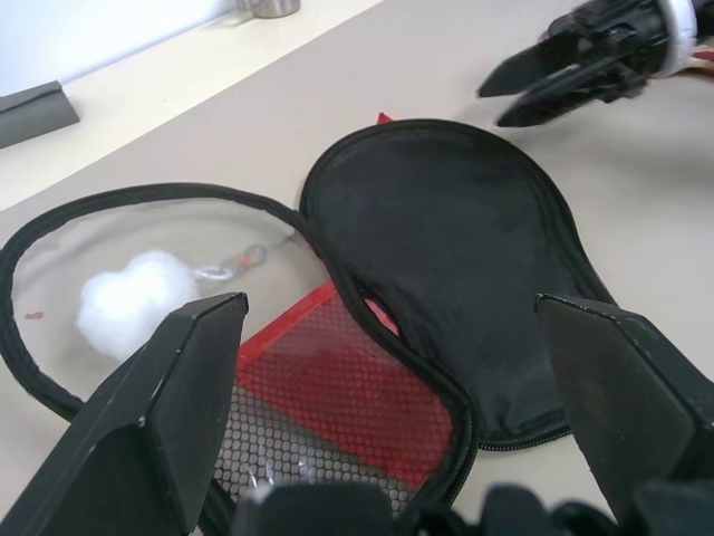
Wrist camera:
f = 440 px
What distance is the point at (x=143, y=372) from the camera at? In inches, please. Tell me briefly.
Answer: Depth: 2.5 inches.
Estimate how far from the lens the point at (x=285, y=318) is. In inches, please. Tell me briefly.
Answer: Looks like 9.3 inches.
does the point at (x=446, y=210) exceed 5.1 inches in distance from the camera
Answer: Yes.
How far from the camera would you say the point at (x=343, y=369) is? In inches, please. Answer in a sentence.
Answer: That's 8.6 inches.
If I drew a straight line from the point at (x=322, y=173) to the point at (x=143, y=372), how long would it be? In inches, please. Tell me briefly.
Answer: 11.0 inches or so.
How far is the point at (x=322, y=173) from where the picture was taken? In inches, please. Tell me briefly.
Answer: 12.9 inches, roughly.
